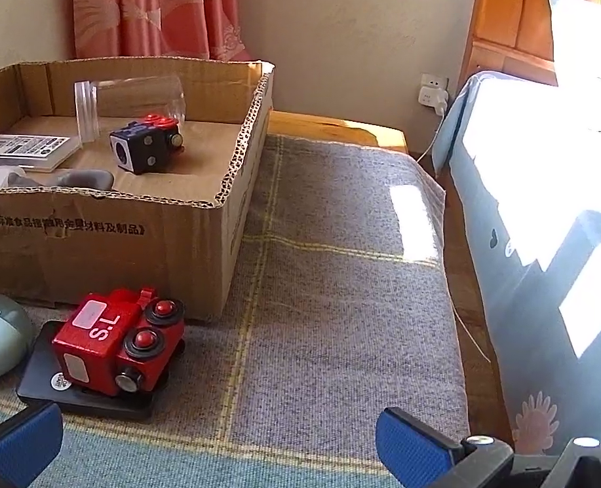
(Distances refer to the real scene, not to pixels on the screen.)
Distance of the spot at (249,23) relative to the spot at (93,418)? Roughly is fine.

135 centimeters or so.

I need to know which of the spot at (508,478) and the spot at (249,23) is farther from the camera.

The spot at (249,23) is the more distant one.

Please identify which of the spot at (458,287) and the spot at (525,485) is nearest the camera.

The spot at (525,485), it seems.

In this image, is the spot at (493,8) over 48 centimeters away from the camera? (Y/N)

Y

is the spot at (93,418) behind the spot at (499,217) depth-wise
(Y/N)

N

